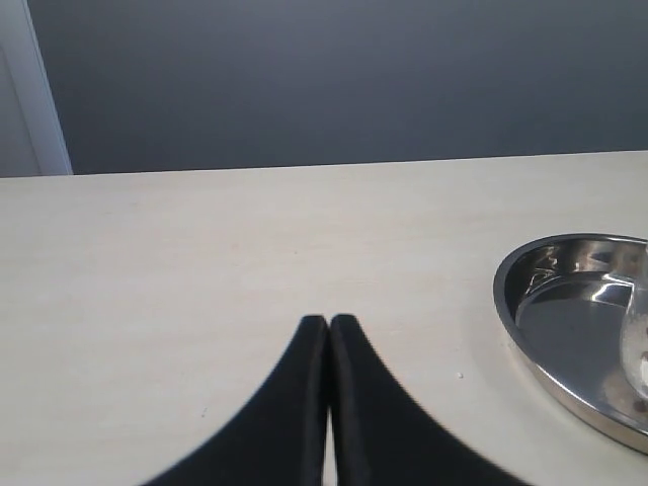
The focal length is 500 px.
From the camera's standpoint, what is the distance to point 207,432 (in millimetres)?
325

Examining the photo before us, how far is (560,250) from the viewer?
438 millimetres

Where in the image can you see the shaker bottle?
(637, 345)

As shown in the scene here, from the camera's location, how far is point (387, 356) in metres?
0.39

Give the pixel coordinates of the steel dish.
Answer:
[511,278]

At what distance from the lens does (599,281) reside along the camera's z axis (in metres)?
0.44
